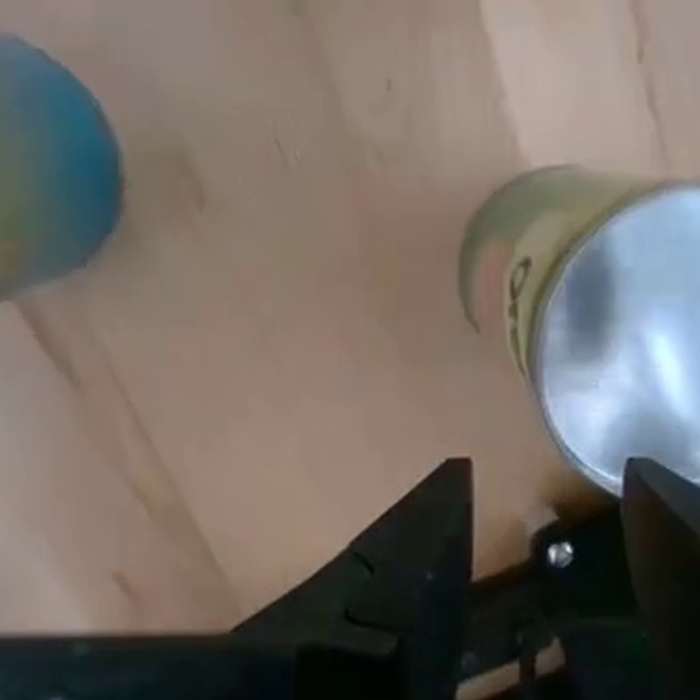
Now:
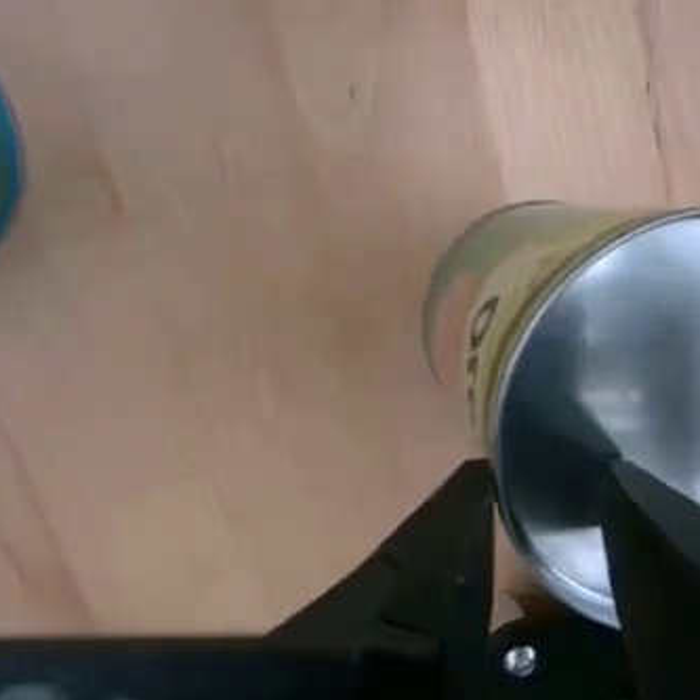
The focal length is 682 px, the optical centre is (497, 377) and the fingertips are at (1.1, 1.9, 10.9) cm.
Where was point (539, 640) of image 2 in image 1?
[575, 536]
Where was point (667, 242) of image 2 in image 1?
[661, 212]
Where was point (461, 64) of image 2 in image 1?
[480, 54]
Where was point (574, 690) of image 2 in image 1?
[604, 577]
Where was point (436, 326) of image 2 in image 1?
[475, 275]
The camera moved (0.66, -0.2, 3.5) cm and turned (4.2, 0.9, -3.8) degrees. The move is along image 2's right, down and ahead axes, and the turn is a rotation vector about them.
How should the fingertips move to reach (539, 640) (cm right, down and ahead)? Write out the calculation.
Same point in image 1: (575, 536)
Lens distortion: small
Corrected for the turn = (575, 536) rotated by (-4.2, -0.9, 3.8) degrees = (553, 594)
Shift in y = 594 - 640 = -46 px
Pixels from centre = 594 - 377 = 217 px
Depth = (focal length * move down - pixels from centre * move ahead) / shift = (682 * (-0.2) - 217 * 3.5) / (-46) = (-136.4 - 759.5) / (-46) = -895.9 / (-46) = 19.5 cm
Right of the camera = (x - centre x) * depth / focal length = (539 - 497) * 19.5 / 682 = 1.2 cm
Down from the camera = (y - centre y) * depth / focal length = (640 - 377) * 19.5 / 682 = 7.5 cm
From the fingertips = (right, down, depth) - fingertips = (1.2, 7.5, 19.5) - (1.1, 1.9, 10.9) = (0.1, 5.6, 8.6) cm
Between the fingers? no
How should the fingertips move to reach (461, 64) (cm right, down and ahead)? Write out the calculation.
Same point in image 1: (480, 54)
Lens distortion: small
Corrected for the turn = (480, 54) rotated by (-4.2, -0.9, 3.8) degrees = (489, 112)
Shift in y = 112 - 64 = 48 px
Pixels from centre = 112 - 377 = -265 px
Depth = (focal length * move down - pixels from centre * move ahead) / shift = (682 * (-0.2) - (-265) * 3.5) / 48 = (-136.4 - (-927.5)) / 48 = 791.1 / 48 = 16.5 cm
Right of the camera = (x - centre x) * depth / focal length = (461 - 497) * 16.5 / 682 = -0.9 cm
Down from the camera = (y - centre y) * depth / focal length = (64 - 377) * 16.5 / 682 = -7.6 cm
From the fingertips = (right, down, depth) - fingertips = (-0.9, -7.6, 16.5) - (1.1, 1.9, 10.9) = (-2.0, -9.5, 5.6) cm
Between the fingers? no
